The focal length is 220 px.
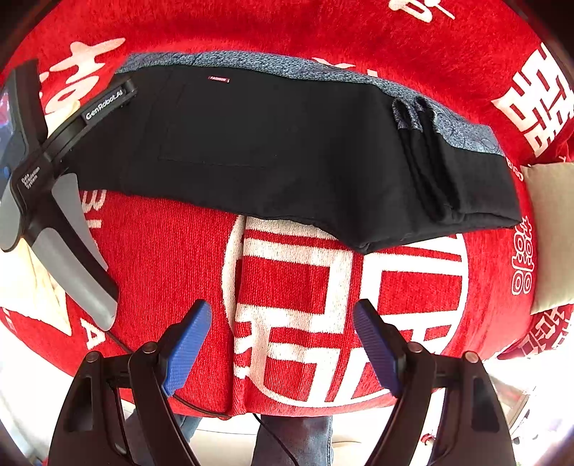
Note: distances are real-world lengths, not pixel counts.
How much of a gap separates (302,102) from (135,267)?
0.223 m

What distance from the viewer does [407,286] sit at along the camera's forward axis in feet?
0.613

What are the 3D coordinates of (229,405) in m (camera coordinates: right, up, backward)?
(-0.057, -0.175, -0.187)

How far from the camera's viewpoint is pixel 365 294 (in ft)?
0.602

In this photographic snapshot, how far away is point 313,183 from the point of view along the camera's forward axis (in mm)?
179

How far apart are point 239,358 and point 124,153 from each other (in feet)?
0.703

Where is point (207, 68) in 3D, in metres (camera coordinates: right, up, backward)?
(-0.079, 0.187, -0.169)

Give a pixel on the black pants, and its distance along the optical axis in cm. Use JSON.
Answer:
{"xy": [273, 151], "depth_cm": 17.8}

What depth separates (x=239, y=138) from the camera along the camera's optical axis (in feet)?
0.566

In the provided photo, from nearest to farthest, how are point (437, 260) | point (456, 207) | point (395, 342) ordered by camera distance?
point (395, 342), point (456, 207), point (437, 260)

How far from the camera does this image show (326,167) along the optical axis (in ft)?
0.598

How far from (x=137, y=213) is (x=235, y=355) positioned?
157 millimetres

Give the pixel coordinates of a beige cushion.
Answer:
(549,233)

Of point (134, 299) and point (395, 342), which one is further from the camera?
point (134, 299)

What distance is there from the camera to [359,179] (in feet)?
0.565

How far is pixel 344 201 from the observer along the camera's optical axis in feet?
0.566

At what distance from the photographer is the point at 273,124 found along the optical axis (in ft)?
0.594

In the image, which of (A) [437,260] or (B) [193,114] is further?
(A) [437,260]

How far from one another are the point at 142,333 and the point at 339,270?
0.616 feet
